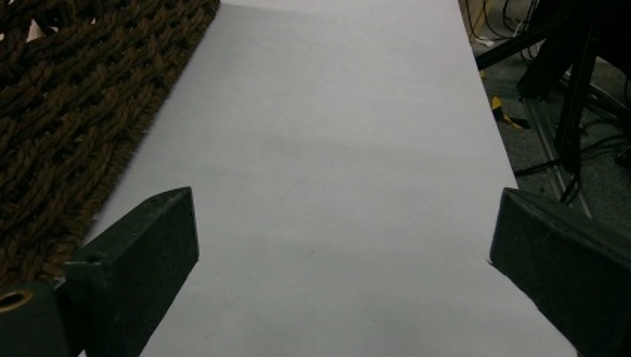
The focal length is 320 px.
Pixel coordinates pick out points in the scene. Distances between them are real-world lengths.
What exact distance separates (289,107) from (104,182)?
11.4cm

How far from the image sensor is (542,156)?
1076 millimetres

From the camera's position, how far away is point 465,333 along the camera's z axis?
135 millimetres

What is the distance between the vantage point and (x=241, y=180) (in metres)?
0.18

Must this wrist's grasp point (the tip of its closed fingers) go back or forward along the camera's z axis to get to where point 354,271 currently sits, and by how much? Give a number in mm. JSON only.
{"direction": "forward", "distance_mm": 37}

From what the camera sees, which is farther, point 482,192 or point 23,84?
point 482,192

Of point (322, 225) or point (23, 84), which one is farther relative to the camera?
point (322, 225)

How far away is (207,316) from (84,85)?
0.368ft

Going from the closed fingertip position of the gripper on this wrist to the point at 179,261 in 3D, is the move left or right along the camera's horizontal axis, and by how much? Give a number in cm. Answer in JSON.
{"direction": "left", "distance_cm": 4.2}

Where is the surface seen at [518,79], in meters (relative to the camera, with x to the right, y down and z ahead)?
(0.834, -0.404, 1.315)

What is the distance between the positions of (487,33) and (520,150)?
610mm

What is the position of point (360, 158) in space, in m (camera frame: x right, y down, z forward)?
(0.027, -0.012, 0.190)

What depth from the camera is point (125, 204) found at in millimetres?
163

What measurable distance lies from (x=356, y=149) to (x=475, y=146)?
0.07 metres

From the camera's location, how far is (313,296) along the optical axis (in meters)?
0.14

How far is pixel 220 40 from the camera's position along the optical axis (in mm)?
256

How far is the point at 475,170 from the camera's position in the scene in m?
0.19

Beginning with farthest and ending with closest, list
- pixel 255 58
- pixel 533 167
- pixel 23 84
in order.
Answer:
pixel 533 167 → pixel 255 58 → pixel 23 84

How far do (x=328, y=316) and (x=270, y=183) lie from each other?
0.244 ft

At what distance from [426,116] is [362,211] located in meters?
0.09

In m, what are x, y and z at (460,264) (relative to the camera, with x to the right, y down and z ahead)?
(0.069, 0.041, 0.154)

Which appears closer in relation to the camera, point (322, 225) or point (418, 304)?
point (418, 304)

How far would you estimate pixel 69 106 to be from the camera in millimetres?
133

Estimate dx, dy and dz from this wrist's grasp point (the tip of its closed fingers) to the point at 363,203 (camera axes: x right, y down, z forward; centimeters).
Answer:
(1.7, 0.7, 5.9)

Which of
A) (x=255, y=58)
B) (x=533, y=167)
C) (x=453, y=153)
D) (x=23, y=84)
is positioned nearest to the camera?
(x=23, y=84)

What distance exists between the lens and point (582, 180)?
1.05 meters

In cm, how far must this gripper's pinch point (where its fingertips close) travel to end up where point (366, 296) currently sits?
5.6
